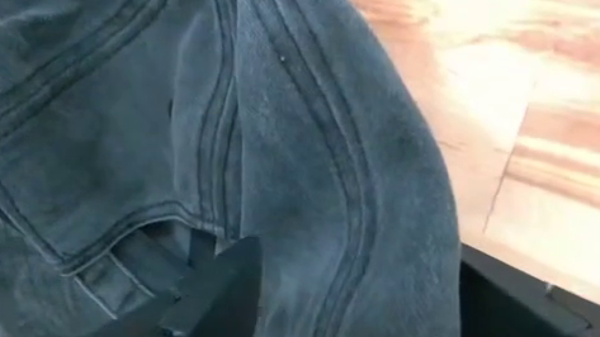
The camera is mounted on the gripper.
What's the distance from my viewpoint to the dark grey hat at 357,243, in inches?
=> I'd say 4.2 inches.
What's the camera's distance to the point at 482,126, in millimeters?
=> It's roughly 103 millimeters from the lens.
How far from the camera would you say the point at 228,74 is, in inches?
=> It's roughly 5.3 inches from the lens.
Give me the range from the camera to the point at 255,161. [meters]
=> 0.123 meters.
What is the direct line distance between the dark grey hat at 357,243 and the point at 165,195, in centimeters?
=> About 8.0 centimeters.
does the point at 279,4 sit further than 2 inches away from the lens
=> Yes
